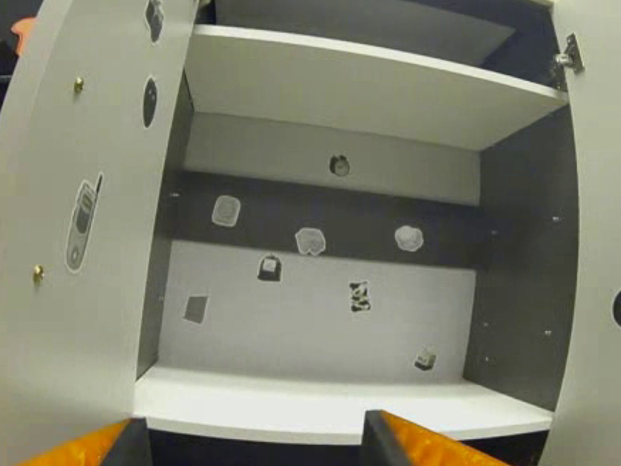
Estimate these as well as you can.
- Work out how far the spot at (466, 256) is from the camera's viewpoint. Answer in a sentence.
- From where the picture was taken, the spot at (466, 256) is about 78.5 centimetres away.
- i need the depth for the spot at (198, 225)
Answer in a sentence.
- The camera is separated from the spot at (198, 225) by 71.8 centimetres.
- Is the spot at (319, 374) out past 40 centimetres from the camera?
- yes
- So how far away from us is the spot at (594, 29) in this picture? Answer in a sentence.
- The spot at (594, 29) is at a depth of 43.7 centimetres.
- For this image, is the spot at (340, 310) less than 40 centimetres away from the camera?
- no
